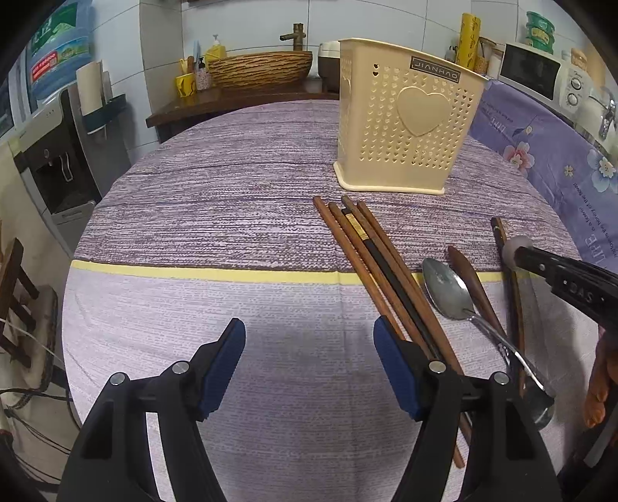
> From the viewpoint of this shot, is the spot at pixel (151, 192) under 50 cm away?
Yep.
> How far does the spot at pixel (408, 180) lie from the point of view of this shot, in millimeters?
231 mm from the camera.
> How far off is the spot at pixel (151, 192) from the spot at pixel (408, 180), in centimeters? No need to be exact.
Around 30 cm.
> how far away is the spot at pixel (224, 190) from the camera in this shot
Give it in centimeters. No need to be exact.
Maybe 23 cm.
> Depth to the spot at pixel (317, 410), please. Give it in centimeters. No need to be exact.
The spot at pixel (317, 410) sits about 11 cm away.
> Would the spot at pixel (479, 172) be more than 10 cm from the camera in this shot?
Yep.
